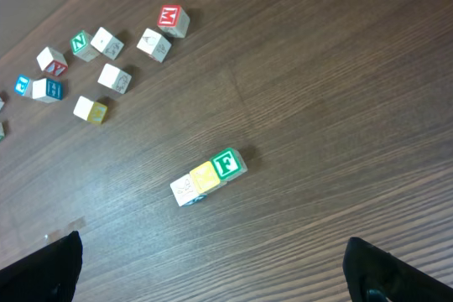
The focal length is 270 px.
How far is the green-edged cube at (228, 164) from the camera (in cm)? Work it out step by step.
Physical size ≈ 3.3 cm
Endpoints: (221, 152), (236, 177)
Size in pixels = sqrt((236 - 221)^2 + (177 - 152)^2) = 29 px
Depth = focal length * physical size / size in pixels = 270 * 3.3 / 29 = 30.7 cm
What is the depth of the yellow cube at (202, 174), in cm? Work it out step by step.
Physical size ≈ 3.3 cm
Endpoints: (198, 166), (212, 190)
Size in pixels = sqrt((212 - 198)^2 + (190 - 166)^2) = 28 px
Depth = focal length * physical size / size in pixels = 270 * 3.3 / 28 = 31.8 cm
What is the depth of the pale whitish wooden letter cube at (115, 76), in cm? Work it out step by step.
Physical size ≈ 3.0 cm
Endpoints: (110, 88), (119, 69)
Size in pixels = sqrt((119 - 110)^2 + (88 - 69)^2) = 21 px
Depth = focal length * physical size / size in pixels = 270 * 3.0 / 21 = 38.6 cm
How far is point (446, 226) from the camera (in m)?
0.26
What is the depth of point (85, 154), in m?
0.43
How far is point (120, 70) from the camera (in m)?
0.39
